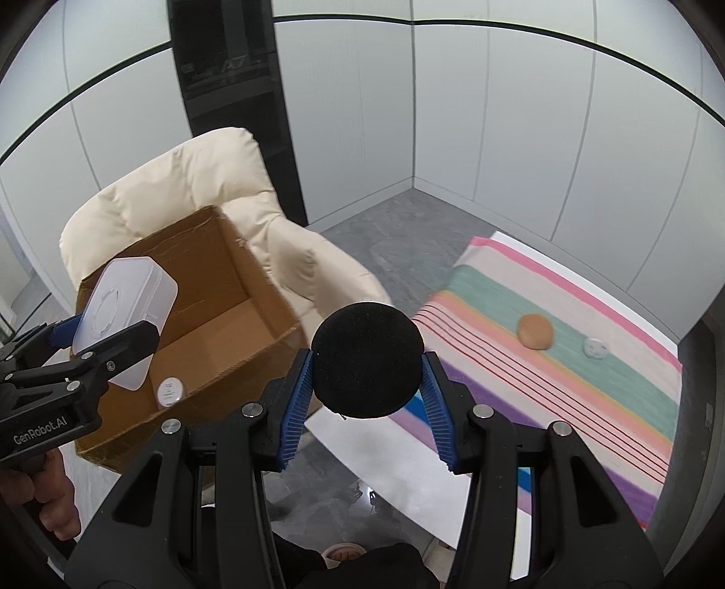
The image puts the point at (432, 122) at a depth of 128.0 cm.
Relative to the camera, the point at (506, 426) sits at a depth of 6.5 cm.
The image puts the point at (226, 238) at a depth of 41.5 cm.
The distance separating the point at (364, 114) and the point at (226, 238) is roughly 105.2 cm.
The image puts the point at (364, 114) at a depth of 114.3 cm.
